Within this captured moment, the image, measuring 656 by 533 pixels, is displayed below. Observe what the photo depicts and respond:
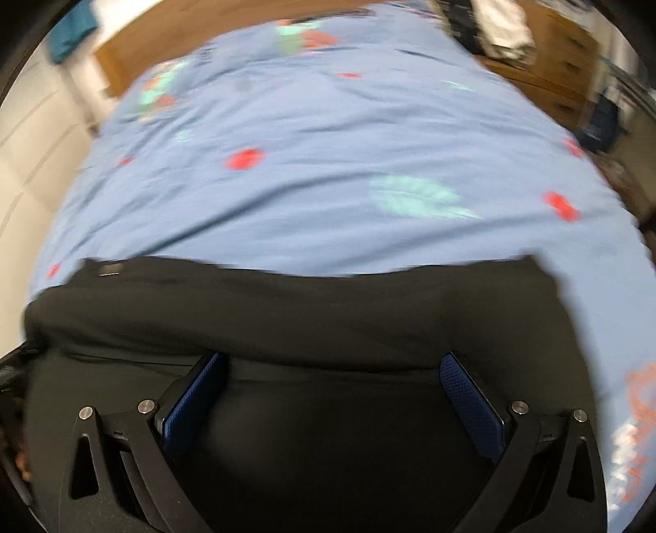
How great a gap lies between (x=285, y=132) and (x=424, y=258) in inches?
9.75

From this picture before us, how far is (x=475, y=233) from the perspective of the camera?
0.626 ft

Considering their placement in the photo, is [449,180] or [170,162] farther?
[170,162]

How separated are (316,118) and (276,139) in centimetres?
6.6

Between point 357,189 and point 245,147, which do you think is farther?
point 245,147

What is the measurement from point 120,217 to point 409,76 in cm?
56.6

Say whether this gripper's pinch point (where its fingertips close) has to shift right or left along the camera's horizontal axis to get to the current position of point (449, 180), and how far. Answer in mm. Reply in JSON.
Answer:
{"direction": "right", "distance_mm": 115}

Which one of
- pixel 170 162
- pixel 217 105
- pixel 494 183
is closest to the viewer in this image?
pixel 494 183

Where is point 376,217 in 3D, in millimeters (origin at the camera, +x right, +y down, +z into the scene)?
(37, -53, 210)

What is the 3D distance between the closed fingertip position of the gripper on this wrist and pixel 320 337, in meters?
0.017

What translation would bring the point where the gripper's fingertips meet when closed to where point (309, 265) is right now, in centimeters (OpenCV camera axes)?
(-2.0, -4.7, 6.9)

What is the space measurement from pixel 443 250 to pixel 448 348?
0.318 ft

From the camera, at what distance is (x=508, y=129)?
262 millimetres

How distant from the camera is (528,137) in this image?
0.253 m

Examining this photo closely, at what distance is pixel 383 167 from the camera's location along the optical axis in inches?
9.36

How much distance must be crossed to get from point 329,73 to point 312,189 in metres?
0.358

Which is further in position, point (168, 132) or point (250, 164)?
point (168, 132)

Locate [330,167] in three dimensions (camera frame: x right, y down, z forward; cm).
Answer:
(-0.3, -11.5, 24.4)

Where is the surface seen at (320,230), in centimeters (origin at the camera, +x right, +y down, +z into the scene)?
(-1.0, -4.1, 21.1)

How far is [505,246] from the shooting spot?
181mm

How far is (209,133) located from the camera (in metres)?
0.343

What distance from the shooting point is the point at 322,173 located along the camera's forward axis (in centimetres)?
24.1

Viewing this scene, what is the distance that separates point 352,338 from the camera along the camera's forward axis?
117mm

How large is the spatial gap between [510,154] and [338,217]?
245mm

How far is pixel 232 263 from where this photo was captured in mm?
212

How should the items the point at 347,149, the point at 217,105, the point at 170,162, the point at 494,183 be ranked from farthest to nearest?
1. the point at 217,105
2. the point at 170,162
3. the point at 347,149
4. the point at 494,183
